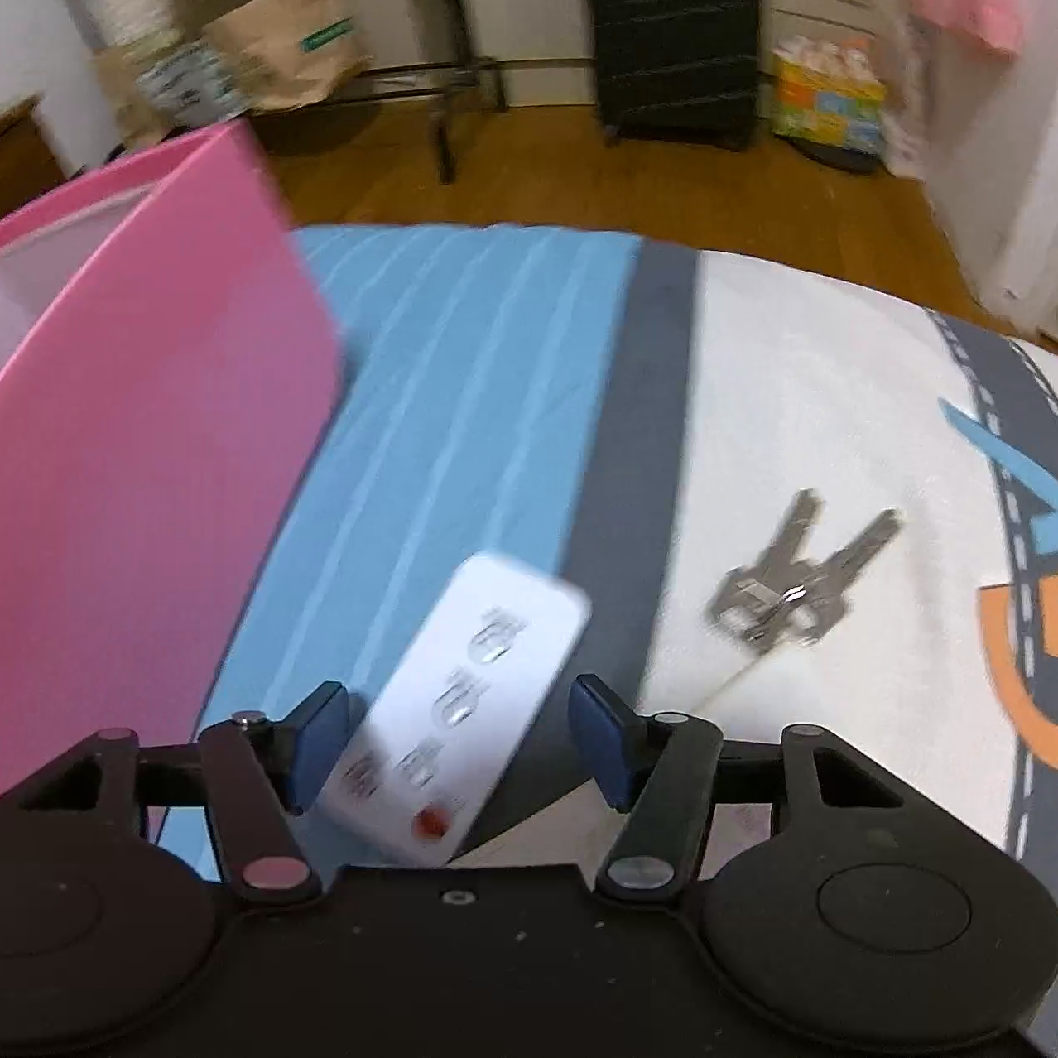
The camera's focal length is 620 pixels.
Would the gripper, opening to 0.02m, be too small for the white remote?
A: Yes
B: No
A
which direction does the white remote need to be dragged to reach the bed cover at (605, 409), right or left?
A: right
B: left
A
Ignoring horizontal offset, is the white remote down or up from the bed cover at (605, 409) in the frame?
A: up
B: down
B
